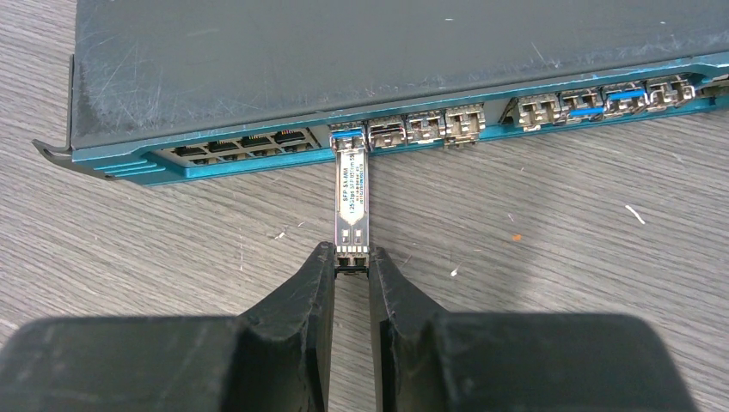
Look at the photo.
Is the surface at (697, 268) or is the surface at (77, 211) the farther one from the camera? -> surface at (77, 211)
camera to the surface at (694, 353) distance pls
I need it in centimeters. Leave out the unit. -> 14.0
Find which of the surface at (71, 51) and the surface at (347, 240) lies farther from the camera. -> surface at (71, 51)
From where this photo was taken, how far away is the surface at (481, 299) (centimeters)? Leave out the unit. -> 15.3
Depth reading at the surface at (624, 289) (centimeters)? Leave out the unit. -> 14.7
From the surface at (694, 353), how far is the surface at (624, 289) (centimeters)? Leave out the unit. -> 3.2
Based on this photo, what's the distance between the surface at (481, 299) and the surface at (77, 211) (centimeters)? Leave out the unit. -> 19.7
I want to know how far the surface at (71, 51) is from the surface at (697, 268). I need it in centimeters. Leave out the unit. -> 31.5
